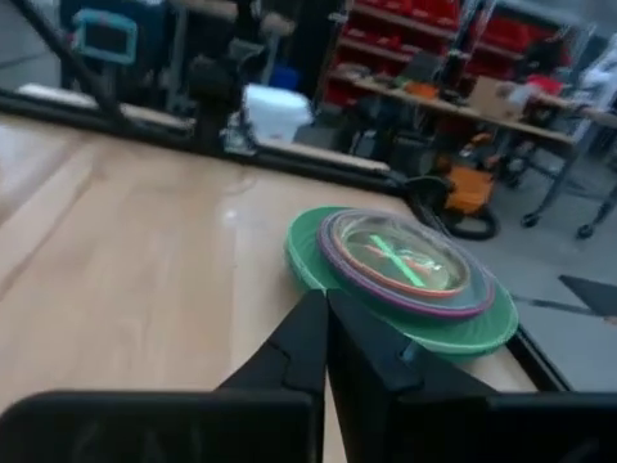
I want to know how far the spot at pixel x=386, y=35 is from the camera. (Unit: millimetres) 3876 millimetres
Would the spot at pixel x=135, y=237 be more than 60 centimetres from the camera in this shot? no
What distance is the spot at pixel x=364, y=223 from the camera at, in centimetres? 50.7 centimetres
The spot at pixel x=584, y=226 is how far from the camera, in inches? 145.2 inches
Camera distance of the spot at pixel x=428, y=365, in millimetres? 66 millimetres
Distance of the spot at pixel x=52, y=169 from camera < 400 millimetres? no
